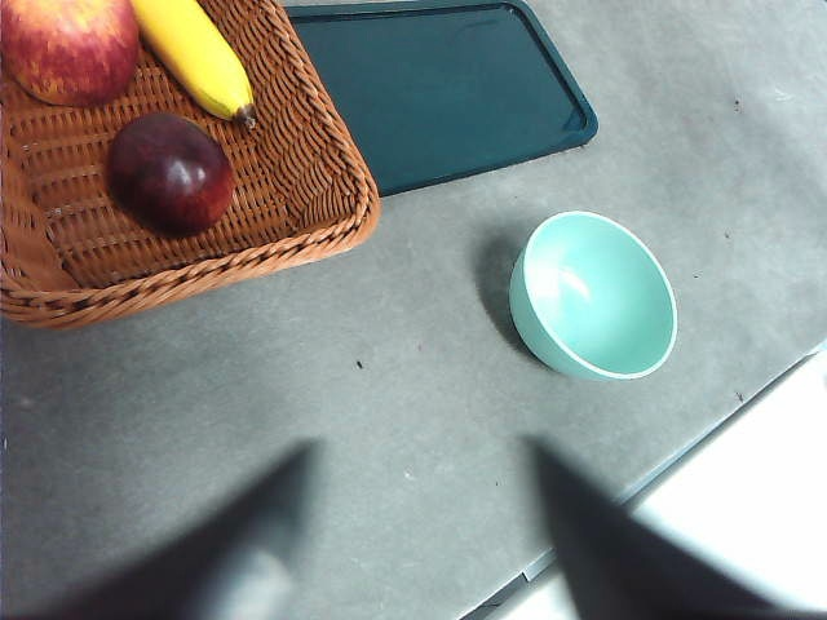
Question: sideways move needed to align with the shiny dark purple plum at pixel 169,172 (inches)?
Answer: 5.0 inches to the left

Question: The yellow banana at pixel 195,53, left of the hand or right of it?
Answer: left

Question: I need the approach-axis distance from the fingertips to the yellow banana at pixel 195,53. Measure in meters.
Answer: 0.266 meters

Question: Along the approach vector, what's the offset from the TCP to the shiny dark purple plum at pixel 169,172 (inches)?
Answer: 7.5 inches

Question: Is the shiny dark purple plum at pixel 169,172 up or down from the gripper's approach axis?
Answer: up

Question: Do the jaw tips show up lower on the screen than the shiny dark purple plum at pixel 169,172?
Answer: yes

